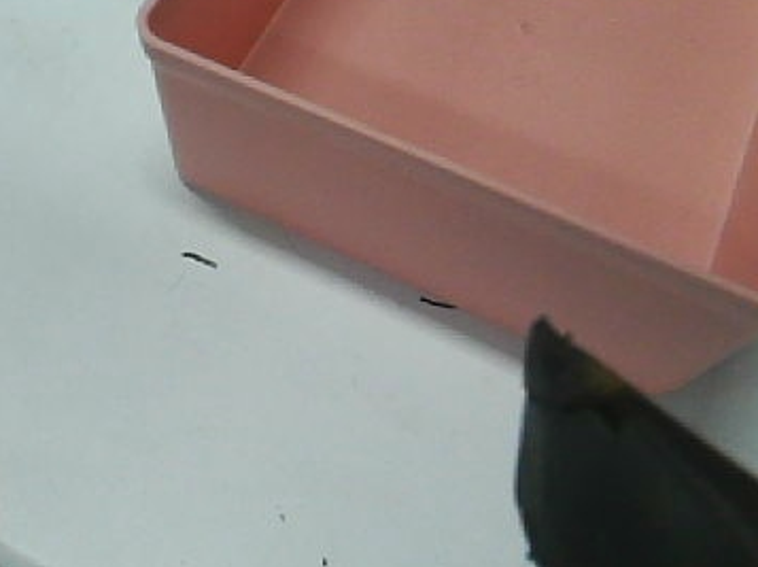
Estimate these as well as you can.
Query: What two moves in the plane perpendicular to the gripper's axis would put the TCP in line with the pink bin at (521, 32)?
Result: right by 0.135 metres, then down by 0.053 metres
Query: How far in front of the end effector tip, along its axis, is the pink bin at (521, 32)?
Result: approximately 0.389 metres
